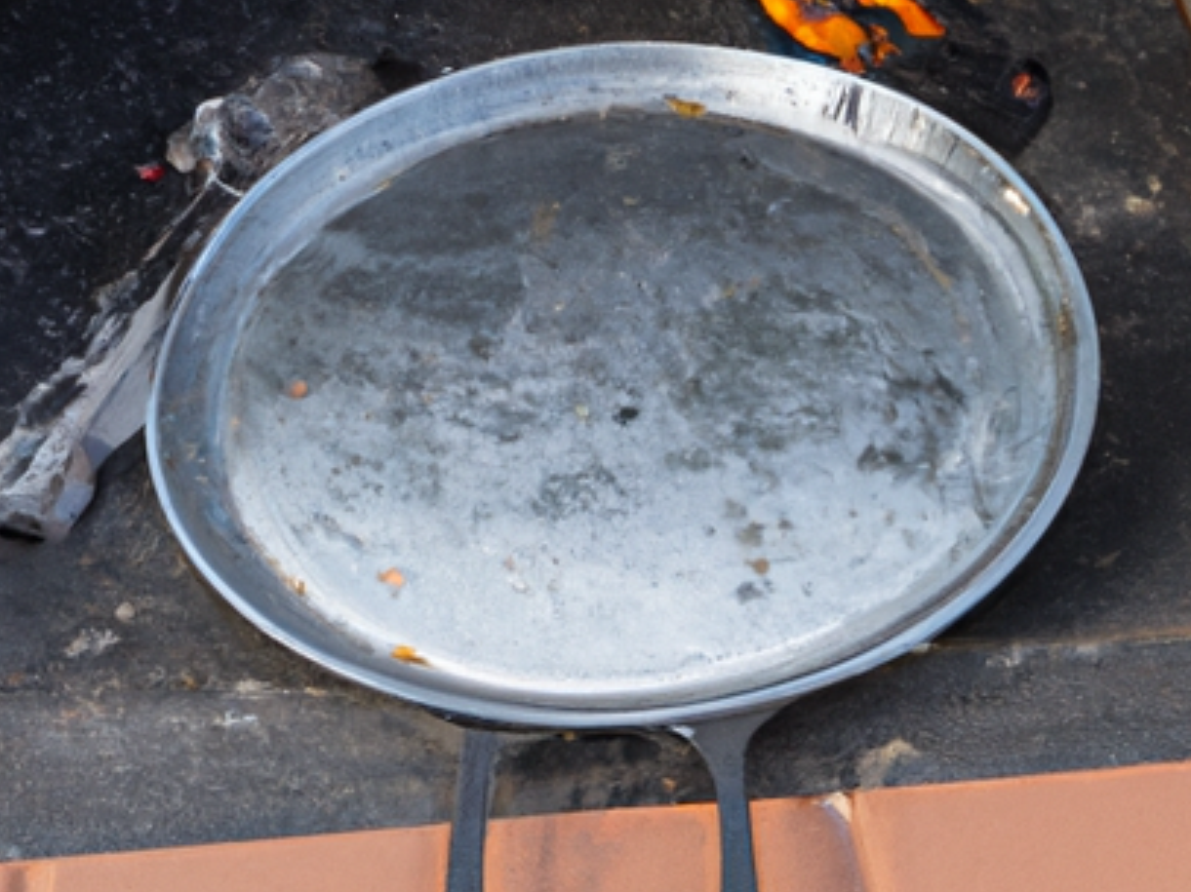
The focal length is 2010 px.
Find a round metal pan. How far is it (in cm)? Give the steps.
Position in the image: (624, 396)
Edge pixels: (159, 475), (1090, 326)
Size in pixels = sqrt((1090 - 159)^2 + (475 - 326)^2) = 943 px
Actual size: about 31.3 cm
Distance = focal length * actual size / size in pixels = 2010 * 31.3 / 943 = 66.7 cm
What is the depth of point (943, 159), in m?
0.71
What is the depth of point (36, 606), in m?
0.64
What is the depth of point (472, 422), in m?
0.66
